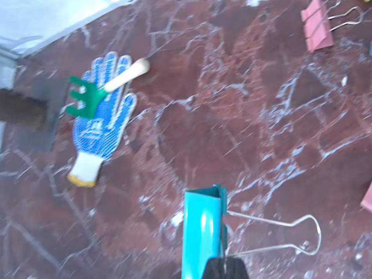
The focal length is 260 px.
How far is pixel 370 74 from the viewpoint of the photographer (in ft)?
0.783

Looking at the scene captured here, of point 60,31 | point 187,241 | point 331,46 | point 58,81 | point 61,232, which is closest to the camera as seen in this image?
point 187,241

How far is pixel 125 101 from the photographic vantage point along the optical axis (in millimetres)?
452

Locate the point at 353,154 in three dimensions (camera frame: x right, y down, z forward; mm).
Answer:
(165, 14, 239)

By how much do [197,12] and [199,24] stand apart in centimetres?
2.3

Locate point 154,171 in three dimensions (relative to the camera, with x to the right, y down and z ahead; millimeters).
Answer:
(-42, 41, 393)

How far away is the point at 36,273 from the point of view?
1.709 ft

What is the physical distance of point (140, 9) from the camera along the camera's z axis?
0.480m

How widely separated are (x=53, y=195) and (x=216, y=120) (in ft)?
1.182

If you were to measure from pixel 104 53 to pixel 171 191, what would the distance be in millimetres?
302

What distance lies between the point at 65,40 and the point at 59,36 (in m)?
0.032

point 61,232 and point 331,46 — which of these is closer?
point 331,46

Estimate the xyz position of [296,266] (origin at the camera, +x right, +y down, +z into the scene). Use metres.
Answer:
(0.111, 0.117, 0.258)

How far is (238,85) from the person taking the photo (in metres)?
0.331

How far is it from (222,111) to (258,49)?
0.088 m

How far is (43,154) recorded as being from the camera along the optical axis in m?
0.585

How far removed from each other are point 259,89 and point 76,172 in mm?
344

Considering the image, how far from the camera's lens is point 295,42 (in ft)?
0.957

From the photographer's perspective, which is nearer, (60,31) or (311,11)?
(311,11)

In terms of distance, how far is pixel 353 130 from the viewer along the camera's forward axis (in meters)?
0.242

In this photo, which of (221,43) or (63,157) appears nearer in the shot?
(221,43)

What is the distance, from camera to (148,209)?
1.275ft

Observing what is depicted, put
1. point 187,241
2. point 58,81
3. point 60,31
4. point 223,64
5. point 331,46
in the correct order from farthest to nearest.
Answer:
point 60,31 > point 58,81 > point 223,64 > point 331,46 > point 187,241
